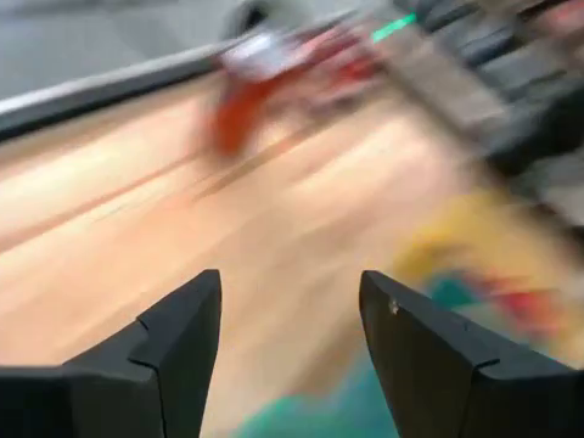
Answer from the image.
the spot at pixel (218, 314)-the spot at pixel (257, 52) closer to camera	spot at pixel (218, 314)
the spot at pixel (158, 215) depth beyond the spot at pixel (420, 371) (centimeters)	28.2
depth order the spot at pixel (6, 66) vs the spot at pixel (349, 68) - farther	spot at pixel (6, 66)
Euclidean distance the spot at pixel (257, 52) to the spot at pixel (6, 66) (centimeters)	154.7
